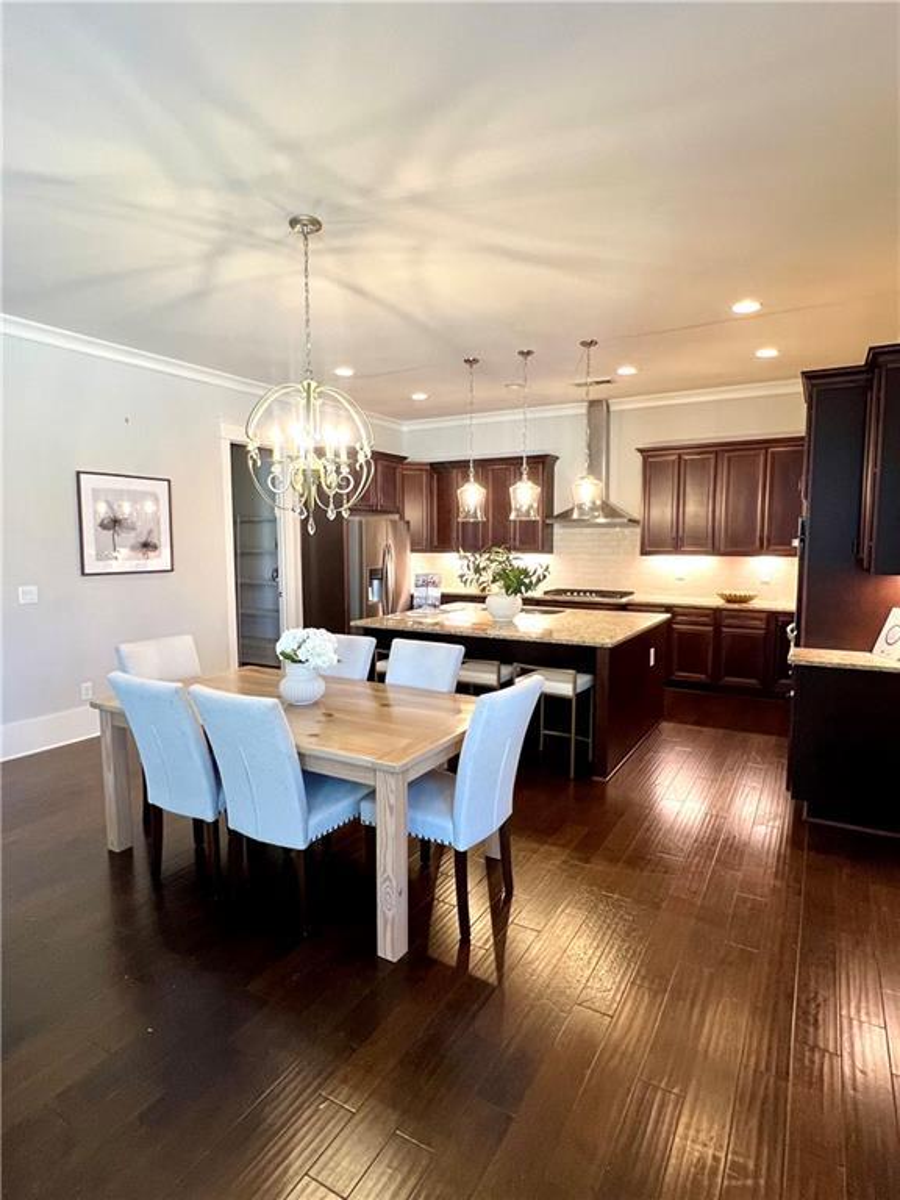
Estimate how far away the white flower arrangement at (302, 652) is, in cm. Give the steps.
Edges: (275, 650), (337, 650)
Real span ≈ 27.3 cm
Span in the image = 337 − 275 = 62 px
Focal length ≈ 640 px
Distance from the camera = focal length × real span / span in the image = 640 × 27.3 / 62 = 281.8 cm
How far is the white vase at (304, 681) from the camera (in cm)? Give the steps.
Edges: (279, 684), (325, 684)
Real span ≈ 20.7 cm
Span in the image = 325 − 279 = 46 px
Distance from the camera = focal length × real span / span in the image = 640 × 20.7 / 46 = 288.0 cm
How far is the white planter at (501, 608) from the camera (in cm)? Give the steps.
Edges: (485, 607), (522, 607)
Real span ≈ 26.1 cm
Span in the image = 522 − 485 = 37 px
Distance from the camera = focal length × real span / span in the image = 640 × 26.1 / 37 = 451.5 cm
